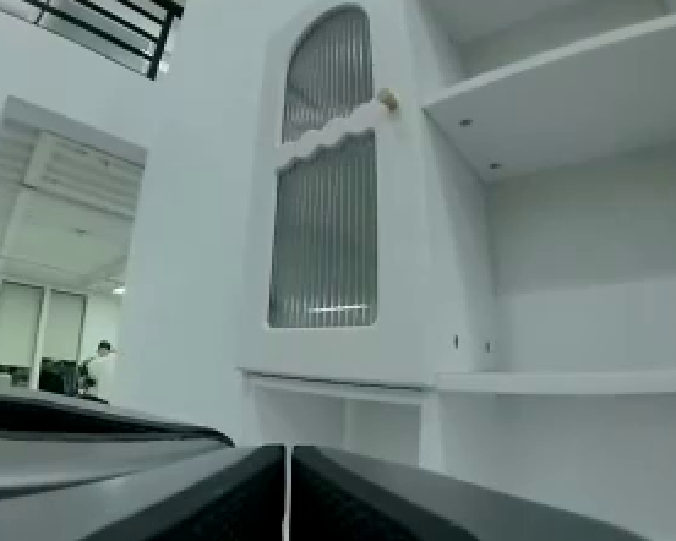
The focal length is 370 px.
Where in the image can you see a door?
(x=329, y=187)

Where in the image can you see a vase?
I can't tell, because I don't see any vase.

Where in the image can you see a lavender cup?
I can't spot any lavender cup.

